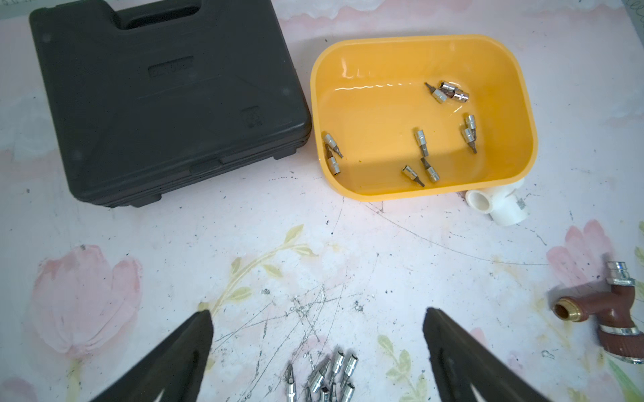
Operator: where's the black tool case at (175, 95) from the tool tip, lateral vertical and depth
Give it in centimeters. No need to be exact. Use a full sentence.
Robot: Getting the fingertips onto the black tool case requires moving 14 cm left, 7 cm up and 17 cm forward.
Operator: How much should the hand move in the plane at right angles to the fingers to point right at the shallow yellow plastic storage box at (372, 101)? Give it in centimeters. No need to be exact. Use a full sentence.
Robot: The in-plane displacement between the gripper axis and the shallow yellow plastic storage box amounts to 7 cm right and 6 cm up.
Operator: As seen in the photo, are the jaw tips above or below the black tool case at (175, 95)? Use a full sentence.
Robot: In the photo, the jaw tips are below the black tool case at (175, 95).
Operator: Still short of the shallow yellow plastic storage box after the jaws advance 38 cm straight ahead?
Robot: no
